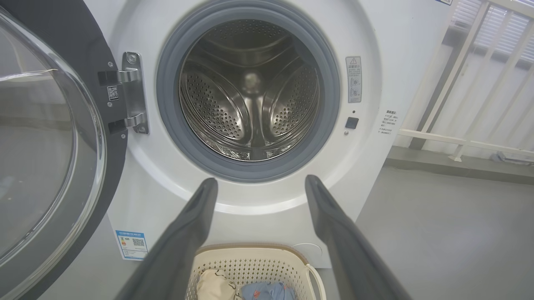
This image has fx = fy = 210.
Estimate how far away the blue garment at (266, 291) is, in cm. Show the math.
True span ≈ 13.2 cm
Opposite edges: (241, 291), (293, 291)
Span in pixels = 293 − 241 = 52 px
Distance = focal length × true span ÷ span in pixels = 210 × 13.2 ÷ 52 = 53.3 cm
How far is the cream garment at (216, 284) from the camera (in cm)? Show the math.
True span ≈ 8.5 cm
Opposite edges: (197, 284), (235, 284)
Span in pixels = 235 − 197 = 38 px
Distance = focal length × true span ÷ span in pixels = 210 × 8.5 ÷ 38 = 47.0 cm
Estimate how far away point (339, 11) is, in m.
0.314
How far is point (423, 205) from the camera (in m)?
1.046
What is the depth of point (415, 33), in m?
0.322
